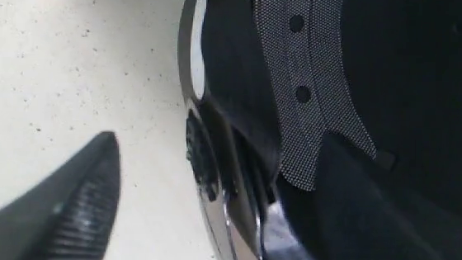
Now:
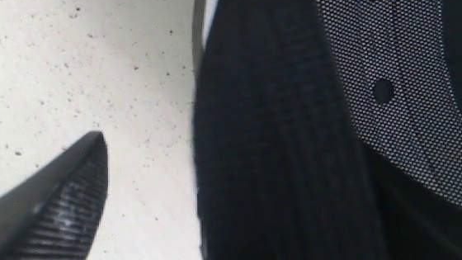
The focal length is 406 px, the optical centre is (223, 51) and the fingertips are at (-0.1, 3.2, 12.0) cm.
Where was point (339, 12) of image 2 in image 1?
[272, 38]
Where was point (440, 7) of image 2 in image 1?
[340, 38]
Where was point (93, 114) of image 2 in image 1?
[94, 105]
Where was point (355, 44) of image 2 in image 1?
[283, 60]
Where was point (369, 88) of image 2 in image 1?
[293, 92]
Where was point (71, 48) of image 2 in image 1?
[81, 57]
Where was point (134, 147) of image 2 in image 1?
[123, 130]
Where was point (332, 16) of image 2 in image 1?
[267, 40]
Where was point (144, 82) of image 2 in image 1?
[132, 84]
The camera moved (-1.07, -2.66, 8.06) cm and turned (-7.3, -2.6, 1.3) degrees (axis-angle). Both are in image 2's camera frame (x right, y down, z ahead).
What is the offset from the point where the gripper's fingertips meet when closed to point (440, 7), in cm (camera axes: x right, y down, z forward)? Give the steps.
Match in image 1: (340, 38)
Lens distortion: small
With the camera's turn undone = (340, 38) rotated by (7.3, 2.6, -1.3) degrees = (361, -18)
Disparity in x = 361 − 440 = -79 px
Pixels from centre = 361 − 223 = 138 px
Depth = (focal length × move right − pixels from centre × move ahead) / disparity = (406 × (-1.07) − 138 × 8.06) / (-79) = (-434.42 − 1112.28) / (-79) = -1546.7 / (-79) = 19.6 cm
Right of the camera = (x − centre x) × depth / focal length = (440 − 223) × 19.6 / 406 = 10.5 cm
Down from the camera = (y − centre y) × depth / focal length = (7 − 51) × 19.6 / 406 = -2.1 cm
From the fingertips = (right, down, depth) − fingertips = (10.5, -2.1, 19.6) − (-0.1, 3.2, 12.0) = (10.6, -5.3, 7.6) cm
Would closing now pinch that exact spot? no
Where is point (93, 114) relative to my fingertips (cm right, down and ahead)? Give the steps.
Match in image 1: (94, 105)
Lens distortion: small
With the camera's turn undone = (94, 105) rotated by (7.3, 2.6, -1.3) degrees = (116, 55)
Disparity in y = 55 − 114 = -59 px
Pixels from centre = 55 − 51 = 4 px
Depth = (focal length × move down − pixels from centre × move ahead) / disparity = (406 × (-2.66) − 4 × 8.06) / (-59) = (-1079.96 − 32.24) / (-59) = -1112.2 / (-59) = 18.9 cm
Right of the camera = (x − centre x) × depth / focal length = (93 − 223) × 18.9 / 406 = -6.1 cm
Down from the camera = (y − centre y) × depth / focal length = (114 − 51) × 18.9 / 406 = 2.9 cm
From the fingertips = (right, down, depth) − fingertips = (-6.1, 2.9, 18.9) − (-0.1, 3.2, 12.0) = (-6.0, -0.3, 6.9) cm
Would closing now pinch that exact spot? no
